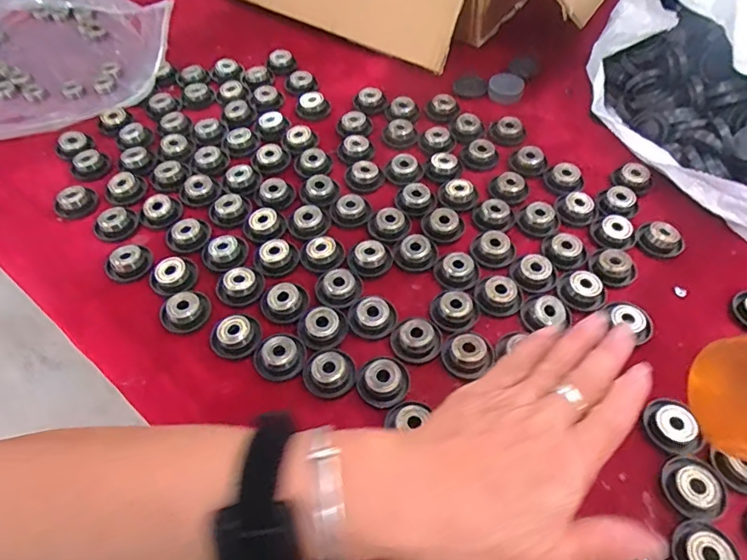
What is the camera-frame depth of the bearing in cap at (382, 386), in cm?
31.4
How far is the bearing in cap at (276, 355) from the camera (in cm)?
32.5
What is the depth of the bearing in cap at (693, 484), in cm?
27.8
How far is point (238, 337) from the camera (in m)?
0.331
